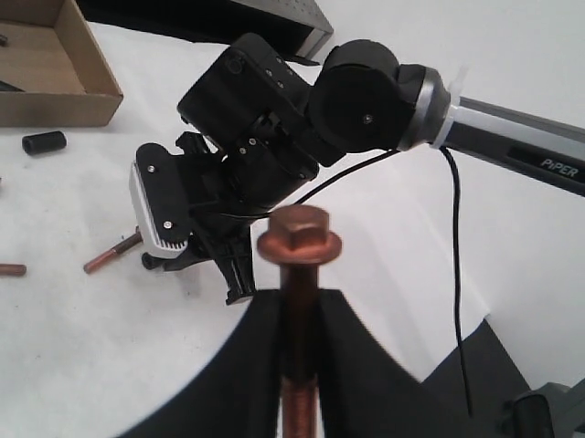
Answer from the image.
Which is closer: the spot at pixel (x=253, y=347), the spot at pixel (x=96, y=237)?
The spot at pixel (x=253, y=347)
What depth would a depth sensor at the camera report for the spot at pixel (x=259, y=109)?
0.283 m
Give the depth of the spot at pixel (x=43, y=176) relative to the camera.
0.419 m
